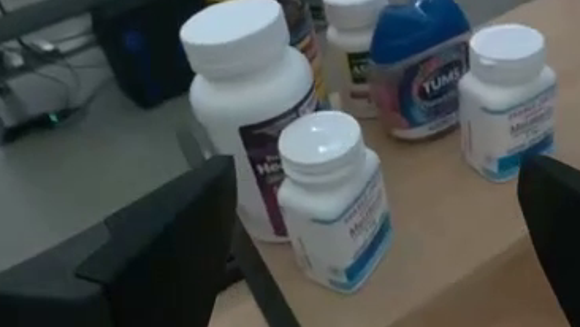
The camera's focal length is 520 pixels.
Suppose the picture is rotated 270 degrees clockwise. Is the white bottle at <509, 83> then in the top or bottom half?

Top

Would swinging the camera left bring the white bottle at <509, 83> closer to the middle of the image?

No

